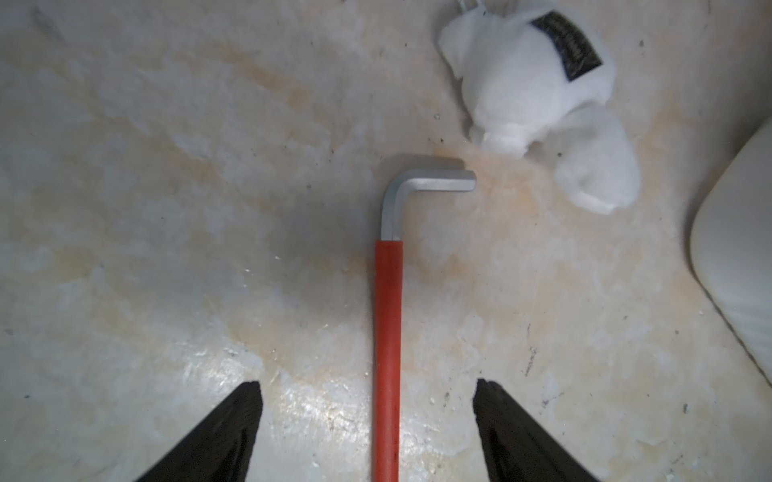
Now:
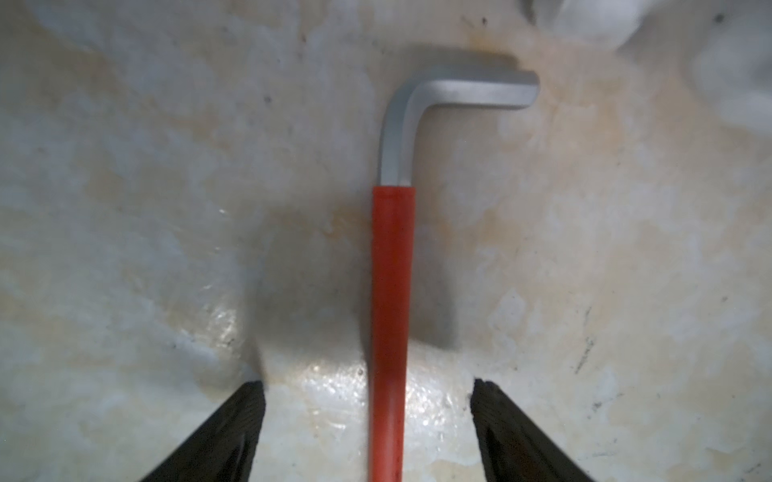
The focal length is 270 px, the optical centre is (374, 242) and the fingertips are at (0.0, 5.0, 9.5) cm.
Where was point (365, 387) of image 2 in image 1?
[370, 385]
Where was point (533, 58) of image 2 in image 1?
[474, 161]
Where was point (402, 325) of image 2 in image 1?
[397, 337]
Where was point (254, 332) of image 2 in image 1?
[290, 343]
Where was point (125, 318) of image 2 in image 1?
[201, 333]
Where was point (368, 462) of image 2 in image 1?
[373, 448]
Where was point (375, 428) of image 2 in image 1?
[378, 418]
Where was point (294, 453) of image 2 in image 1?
[315, 444]
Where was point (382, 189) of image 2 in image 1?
[381, 242]
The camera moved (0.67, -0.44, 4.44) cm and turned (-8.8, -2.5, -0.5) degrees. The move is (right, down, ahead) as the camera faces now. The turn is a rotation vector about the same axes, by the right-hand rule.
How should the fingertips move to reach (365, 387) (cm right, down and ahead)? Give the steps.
Same point in image 1: (370, 385)
Lens distortion: small
Without the rotation = (370, 385) rotated by (8.8, 2.5, 0.5) degrees = (381, 336)
Disparity in y = 336 − 387 = -51 px
Pixels from centre = 336 − 242 = 94 px
Depth = (focal length × move down − pixels from centre × move ahead) / disparity = (270 × (-0.44) − 94 × 4.44) / (-51) = (-118.8 − 417.36) / (-51) = -536.16 / (-51) = 10.5 cm
Right of the camera ≈ -0.3 cm
Down from the camera ≈ 5.3 cm
Offset = (right, down, depth) − fingertips = (-0.3, 5.3, 10.5) − (0.0, 5.0, 9.5) = (-0.3, 0.3, 1.0) cm
Between the fingers? maybe
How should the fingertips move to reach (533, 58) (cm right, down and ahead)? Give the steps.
Same point in image 1: (474, 161)
Lens distortion: small
Without the rotation = (474, 161) rotated by (8.8, 2.5, 0.5) degrees = (495, 112)
Disparity in y = 112 − 58 = 54 px
Pixels from centre = 112 − 242 = -130 px
Depth = (focal length × move down − pixels from centre × move ahead) / disparity = (270 × (-0.44) − (-130) × 4.44) / 54 = (-118.8 − (-577.2)) / 54 = 458.4 / 54 = 8.5 cm
Right of the camera ≈ 5.0 cm
Down from the camera ≈ -5.4 cm
Offset = (right, down, depth) − fingertips = (5.0, -5.4, 8.5) − (0.0, 5.0, 9.5) = (5.0, -10.4, -1.0) cm
Between the fingers? no
